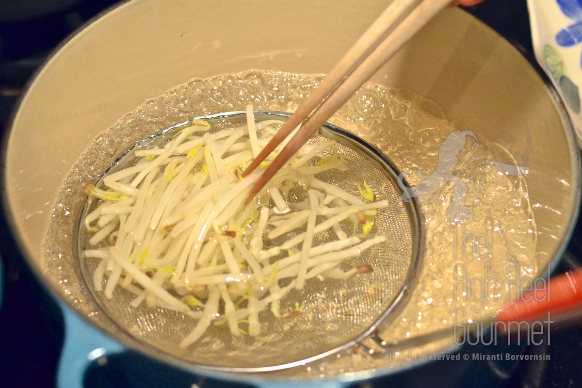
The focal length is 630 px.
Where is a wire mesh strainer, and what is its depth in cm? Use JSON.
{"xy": [319, 295], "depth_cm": 28.4}
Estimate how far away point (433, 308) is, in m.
0.278
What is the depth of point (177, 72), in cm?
34.0
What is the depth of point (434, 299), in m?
0.281
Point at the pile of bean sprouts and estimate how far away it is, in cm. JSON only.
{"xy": [218, 234], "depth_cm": 27.8}
